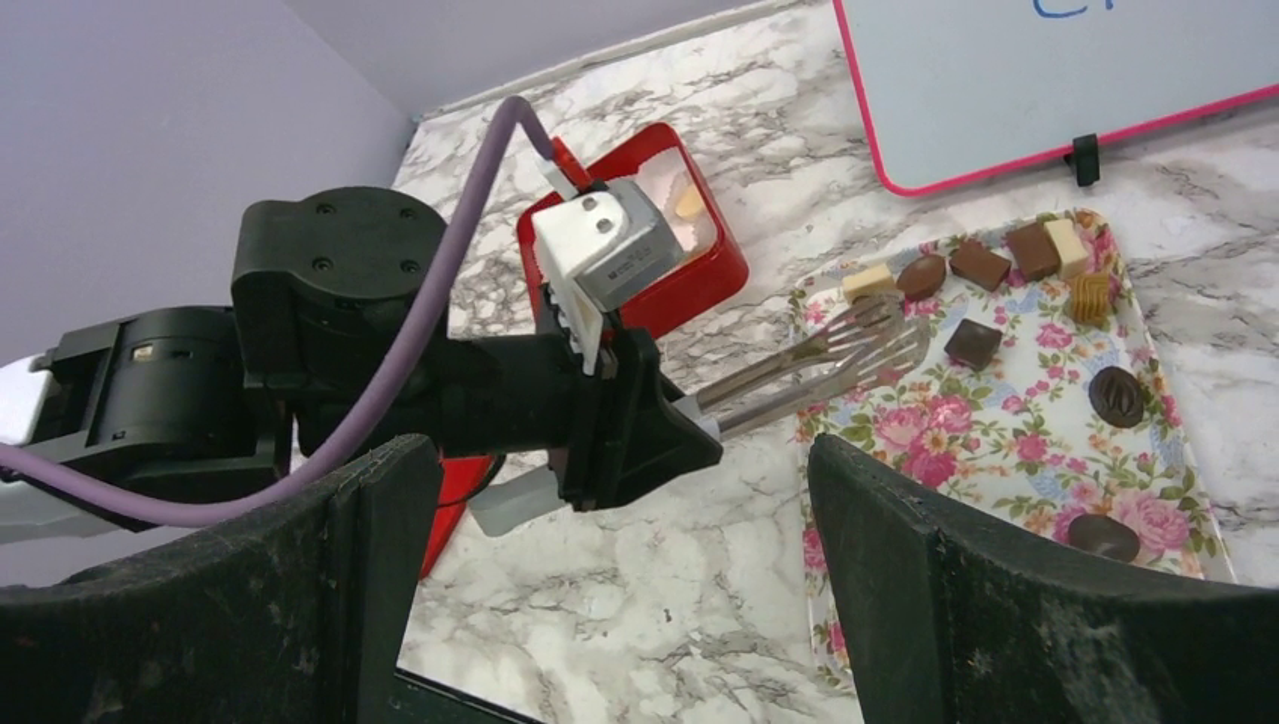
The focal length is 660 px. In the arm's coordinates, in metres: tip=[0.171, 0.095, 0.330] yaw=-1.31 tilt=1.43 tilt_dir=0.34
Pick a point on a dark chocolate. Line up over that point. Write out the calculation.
Dark chocolate: pixel (1098, 534)
Spot straight below the gripper: (898, 634)
Error right in the picture: about 0.114 m
Error up in the picture: about 0.038 m
Picture right, in the arm's axes = (cos(yaw), sin(yaw)) = (cos(-1.31), sin(-1.31)) = (0.258, -0.966)
Picture up, in the arm's axes = (-sin(yaw), cos(yaw)) = (0.966, 0.258)
Move = error right * picture right + error up * picture up = 0.114 * (0.258, -0.966) + 0.038 * (0.966, 0.258) = (0.066, -0.100) m
New position = tip + move = (0.171, 0.095) + (0.066, -0.100) = (0.237, -0.005) m
Length of the move = sqrt(0.066^2 + (-0.100)^2) = 0.120 m
Lined up before the move (within 0.02 m)? 0.120 >= 0.02, so no
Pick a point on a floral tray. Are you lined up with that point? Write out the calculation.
Floral tray: pixel (997, 433)
Spot straight below the gripper: (898, 634)
Error right in the picture: about 0.082 m
Error up in the picture: about 0.111 m
Picture right, in the arm's axes = (cos(yaw), sin(yaw)) = (cos(-1.31), sin(-1.31)) = (0.258, -0.966)
Picture up, in the arm's axes = (-sin(yaw), cos(yaw)) = (0.966, 0.258)
Move = error right * picture right + error up * picture up = 0.082 * (0.258, -0.966) + 0.111 * (0.966, 0.258) = (0.128, -0.051) m
New position = tip + move = (0.171, 0.095) + (0.128, -0.051) = (0.299, 0.044) m
Length of the move = sqrt(0.128^2 + (-0.051)^2) = 0.138 m
Lined up (within 0.02 m)? 0.138 >= 0.02, so no
